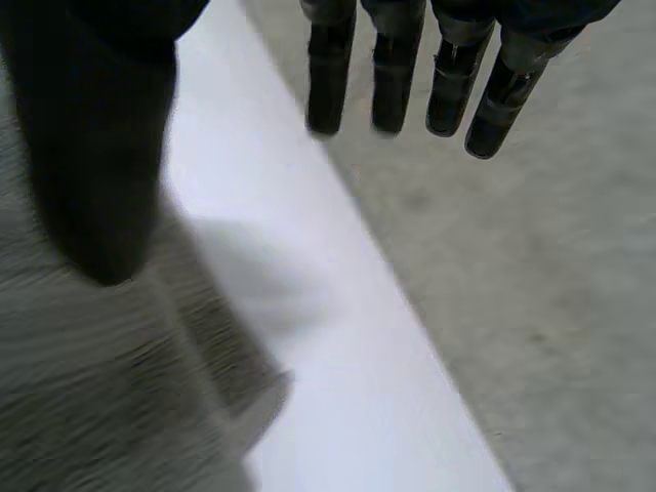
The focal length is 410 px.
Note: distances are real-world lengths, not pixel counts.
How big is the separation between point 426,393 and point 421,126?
0.309 m

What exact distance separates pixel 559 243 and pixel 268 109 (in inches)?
13.88

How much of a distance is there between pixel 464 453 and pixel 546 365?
13.1cm

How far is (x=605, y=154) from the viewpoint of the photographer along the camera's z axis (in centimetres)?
41.1

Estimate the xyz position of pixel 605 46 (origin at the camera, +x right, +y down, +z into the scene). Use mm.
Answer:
(290, -203, 413)

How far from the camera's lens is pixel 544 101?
43.7 centimetres

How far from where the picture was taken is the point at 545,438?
1.410ft

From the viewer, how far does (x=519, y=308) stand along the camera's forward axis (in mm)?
445

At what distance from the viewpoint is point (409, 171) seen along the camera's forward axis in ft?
1.651

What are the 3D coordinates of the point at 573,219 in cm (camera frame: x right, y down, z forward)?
(26.3, -2.4, 42.3)

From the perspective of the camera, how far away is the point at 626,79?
1.327ft

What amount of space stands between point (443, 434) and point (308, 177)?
0.972 feet

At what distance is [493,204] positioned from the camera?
45.9 centimetres

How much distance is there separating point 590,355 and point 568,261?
98mm

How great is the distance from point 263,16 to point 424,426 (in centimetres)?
59.3

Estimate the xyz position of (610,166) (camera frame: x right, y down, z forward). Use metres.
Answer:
(0.293, -0.078, 0.410)

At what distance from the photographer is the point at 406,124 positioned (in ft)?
1.661

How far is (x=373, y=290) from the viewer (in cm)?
42.9
